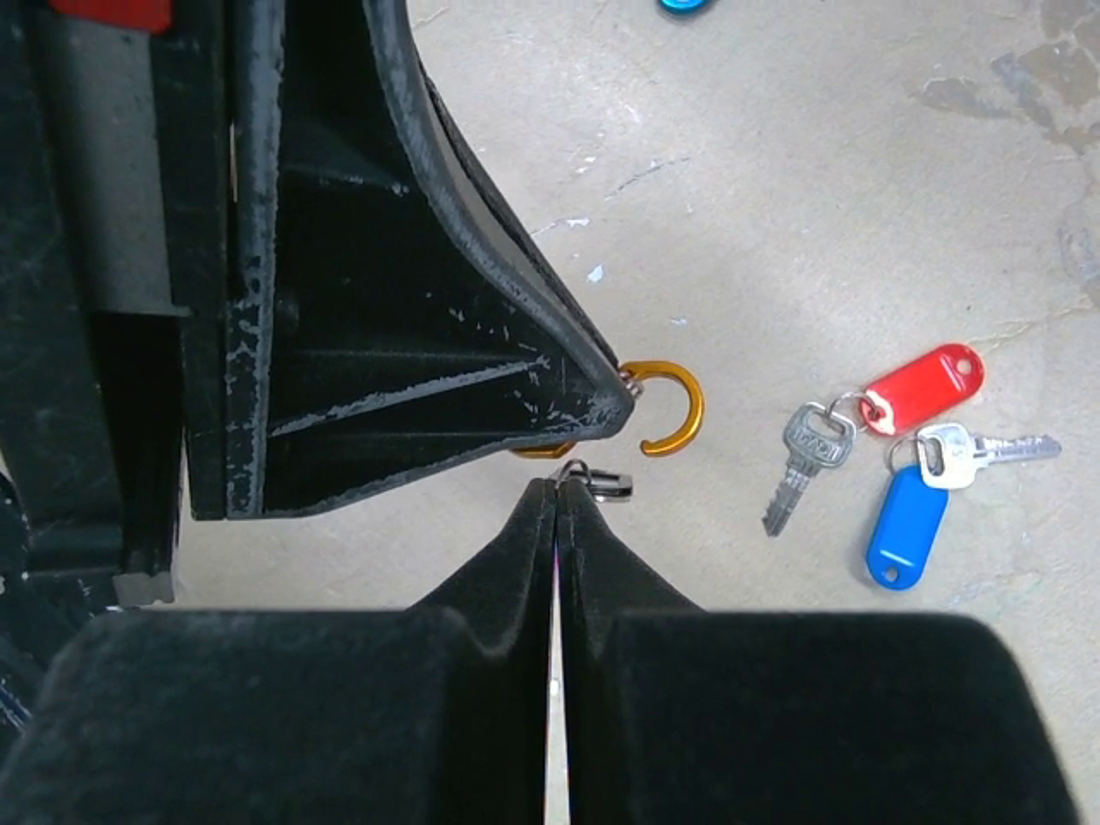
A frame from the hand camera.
Q1. Which way should the wrist camera pan, right or left, to push the grey key @ <818, 447> out of the image soonest?
A1. left

Q2. If this photo were printed as a transparency, would the blue tag @ <911, 516> appear on the right or left when viewed face-down?
A2. left

